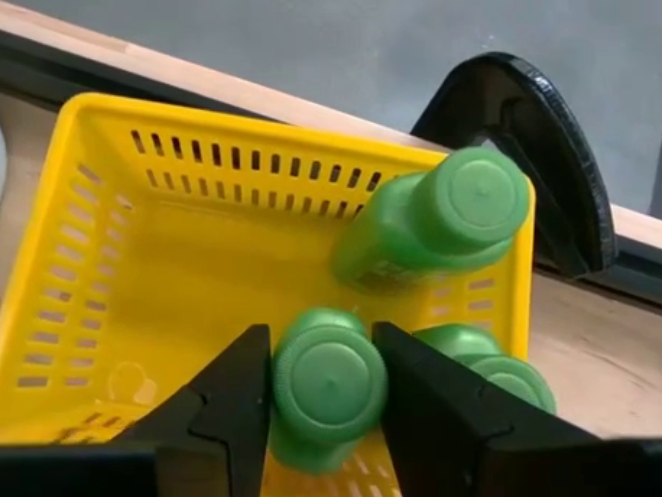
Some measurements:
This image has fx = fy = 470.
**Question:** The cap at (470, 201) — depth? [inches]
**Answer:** 4.1

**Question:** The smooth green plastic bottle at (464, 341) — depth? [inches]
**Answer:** 4.3

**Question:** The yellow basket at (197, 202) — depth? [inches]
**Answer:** 7.8

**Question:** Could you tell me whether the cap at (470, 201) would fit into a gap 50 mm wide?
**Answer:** Yes

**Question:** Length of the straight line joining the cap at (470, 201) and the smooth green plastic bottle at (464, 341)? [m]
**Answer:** 0.032

